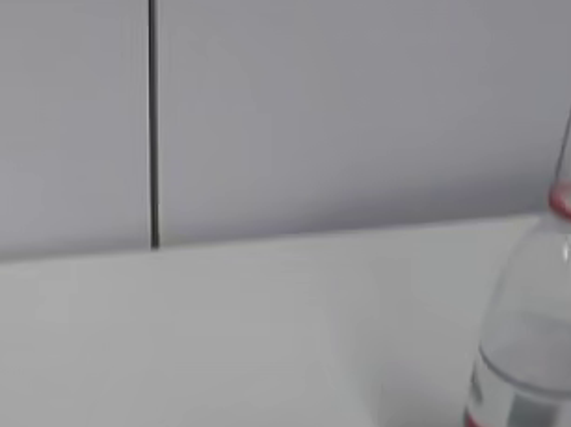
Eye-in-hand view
sensor-to-bottle at pixel x=542, y=362 distance ... 40 cm
measured depth of the spot at x=10, y=331 ... 62 cm
nearer of the spot at x=160, y=344 and the spot at x=155, y=249 ... the spot at x=160, y=344
nearer item, the spot at x=350, y=392 vs the spot at x=317, y=43 ... the spot at x=350, y=392
the spot at x=199, y=52 depth value ... 66 cm
the spot at x=536, y=359 camera depth ... 40 cm
